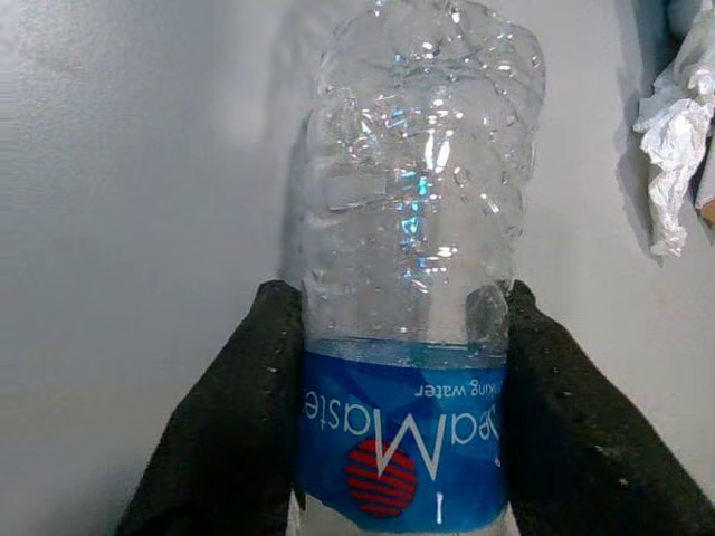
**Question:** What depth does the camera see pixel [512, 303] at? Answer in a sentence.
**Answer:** The camera is 3.3 inches from pixel [512, 303].

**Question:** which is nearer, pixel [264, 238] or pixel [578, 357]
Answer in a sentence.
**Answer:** Pixel [578, 357] is closer to the camera.

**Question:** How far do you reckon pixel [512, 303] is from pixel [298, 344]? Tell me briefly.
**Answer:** Estimated: 1.6 inches.

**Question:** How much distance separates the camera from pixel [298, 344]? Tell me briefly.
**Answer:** Approximately 2.9 inches.

